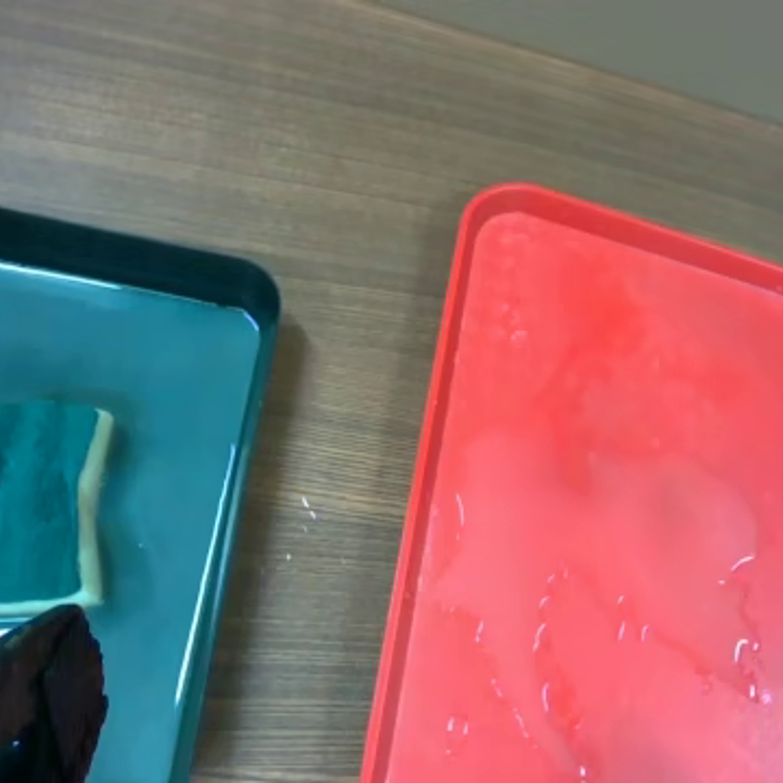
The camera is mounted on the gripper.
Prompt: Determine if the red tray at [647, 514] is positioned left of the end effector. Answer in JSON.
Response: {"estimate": false}

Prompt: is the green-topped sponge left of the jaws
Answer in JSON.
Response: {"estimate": true}

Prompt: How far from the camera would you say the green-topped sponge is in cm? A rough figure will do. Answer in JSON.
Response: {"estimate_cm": 29}

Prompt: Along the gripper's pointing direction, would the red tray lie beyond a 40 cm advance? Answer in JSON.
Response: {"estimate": false}

